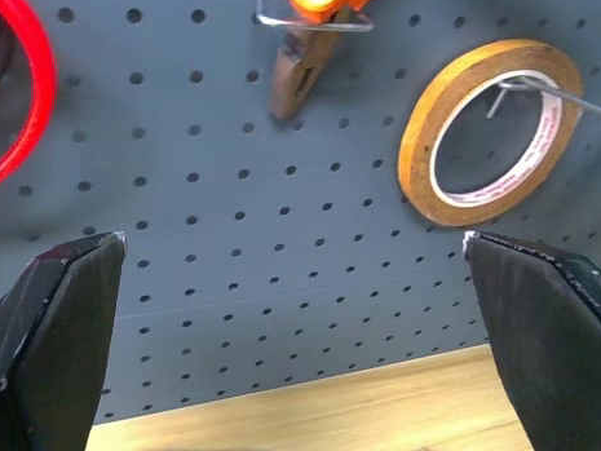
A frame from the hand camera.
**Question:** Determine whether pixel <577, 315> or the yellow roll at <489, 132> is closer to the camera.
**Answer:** Pixel <577, 315>, it seems.

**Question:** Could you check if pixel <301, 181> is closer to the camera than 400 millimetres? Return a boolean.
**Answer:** true

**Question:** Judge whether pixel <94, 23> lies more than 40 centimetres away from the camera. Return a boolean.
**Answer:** false

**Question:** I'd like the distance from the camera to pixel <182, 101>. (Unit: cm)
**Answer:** I'd estimate 20.7 centimetres.

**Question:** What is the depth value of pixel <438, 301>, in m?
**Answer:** That's 0.367 metres.

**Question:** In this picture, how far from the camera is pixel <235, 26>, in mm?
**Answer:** Roughly 196 millimetres from the viewpoint.

